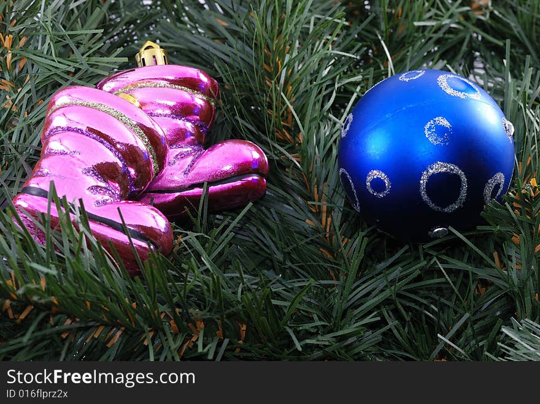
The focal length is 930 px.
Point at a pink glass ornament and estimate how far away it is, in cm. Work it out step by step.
Location: (100, 171)
Opposite edges: (63, 90), (137, 270)
Span in the image = sqrt((137 - 63)^2 + (270 - 90)^2) = 195 px
Physical span ≈ 6.4 cm
Depth = focal length * physical span / span in the image = 930 * 6.4 / 195 = 30.5 cm
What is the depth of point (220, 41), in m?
0.38
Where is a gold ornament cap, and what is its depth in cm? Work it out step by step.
Location: (151, 55)
Opposite edges: (135, 56), (166, 54)
Span in the image = sqrt((166 - 135)^2 + (56 - 54)^2) = 31 px
Physical span ≈ 1.2 cm
Depth = focal length * physical span / span in the image = 930 * 1.2 / 31 = 36.0 cm
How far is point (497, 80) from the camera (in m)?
0.39
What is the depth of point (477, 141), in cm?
31.3
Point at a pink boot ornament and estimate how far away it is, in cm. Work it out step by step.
Location: (138, 157)
Opposite edges: (24, 182), (256, 146)
Span in the image = sqrt((256 - 24)^2 + (182 - 146)^2) = 235 px
Physical span ≈ 7.9 cm
Depth = focal length * physical span / span in the image = 930 * 7.9 / 235 = 31.3 cm
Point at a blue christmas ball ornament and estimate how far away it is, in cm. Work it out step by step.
Location: (425, 154)
Opposite edges: (343, 185), (509, 121)
Span in the image = sqrt((509 - 343)^2 + (185 - 121)^2) = 178 px
Physical span ≈ 6.0 cm
Depth = focal length * physical span / span in the image = 930 * 6.0 / 178 = 31.3 cm
